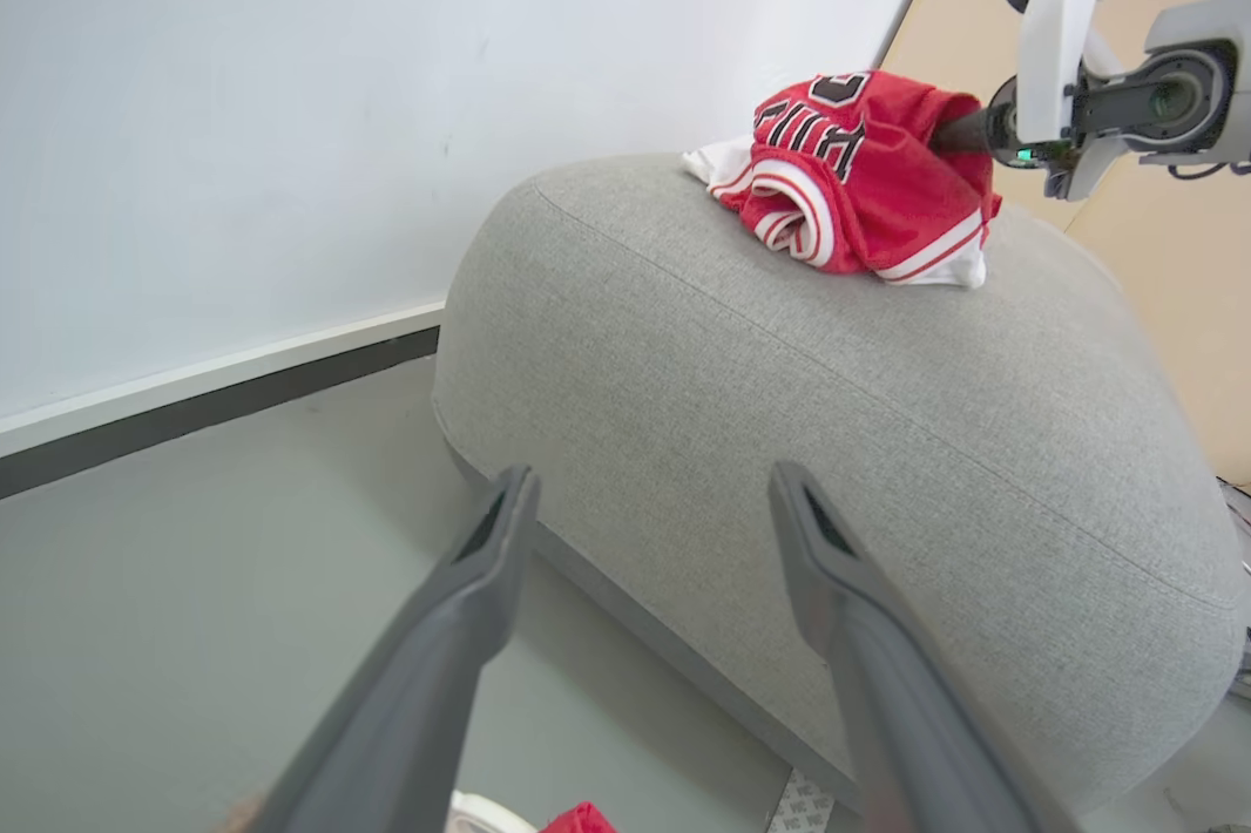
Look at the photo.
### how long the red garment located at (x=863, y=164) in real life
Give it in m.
It's 0.197 m long.

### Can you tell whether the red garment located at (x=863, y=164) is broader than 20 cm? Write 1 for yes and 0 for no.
0

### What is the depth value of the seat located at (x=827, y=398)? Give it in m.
Somewhere near 0.318 m.

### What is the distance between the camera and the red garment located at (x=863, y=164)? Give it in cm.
Depth: 33.7 cm.

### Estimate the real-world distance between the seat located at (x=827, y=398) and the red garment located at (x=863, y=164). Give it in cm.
14.5 cm or so.

